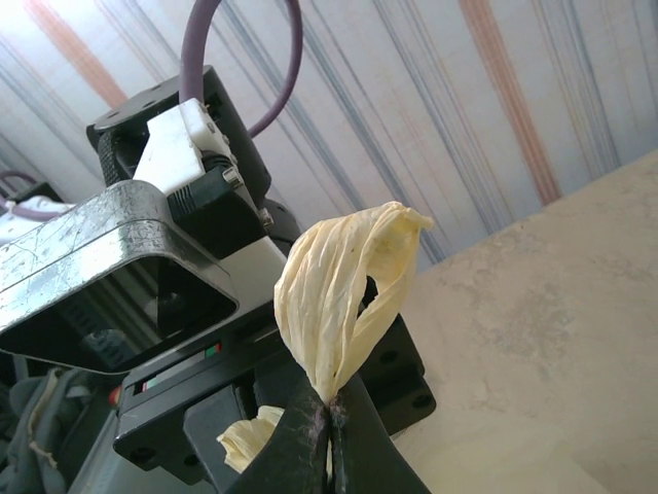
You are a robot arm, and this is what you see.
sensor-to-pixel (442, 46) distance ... 60 cm
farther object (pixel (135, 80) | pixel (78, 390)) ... pixel (78, 390)
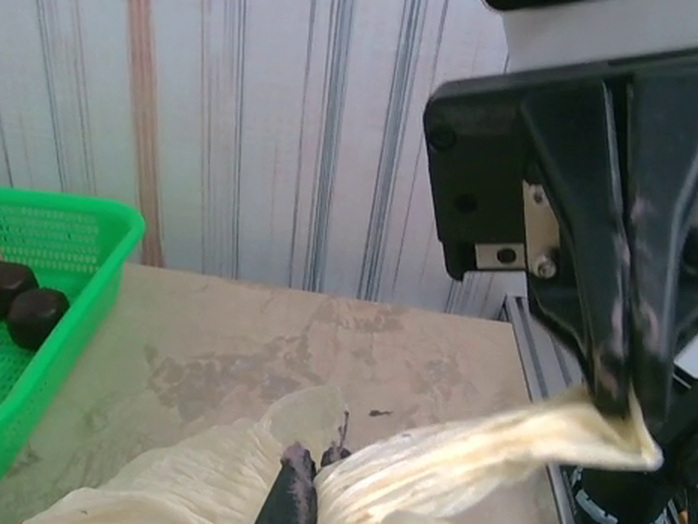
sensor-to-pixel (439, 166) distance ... 17 cm
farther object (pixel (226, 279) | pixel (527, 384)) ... pixel (226, 279)
